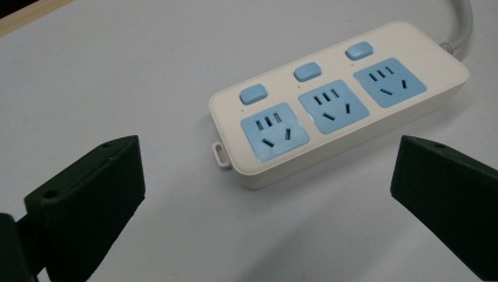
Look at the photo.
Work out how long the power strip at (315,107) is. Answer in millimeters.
175 millimeters
